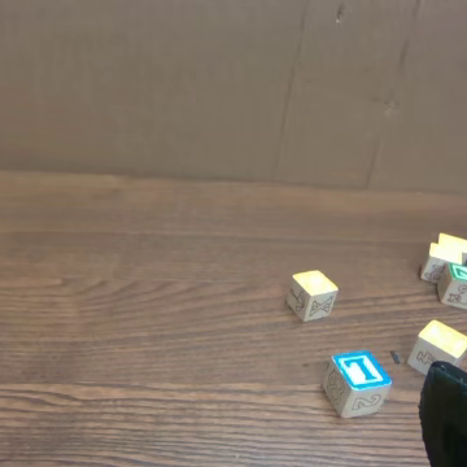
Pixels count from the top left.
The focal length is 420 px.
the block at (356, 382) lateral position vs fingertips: right 10.5cm
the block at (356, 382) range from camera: 27.8cm
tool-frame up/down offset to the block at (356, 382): down 13.8cm
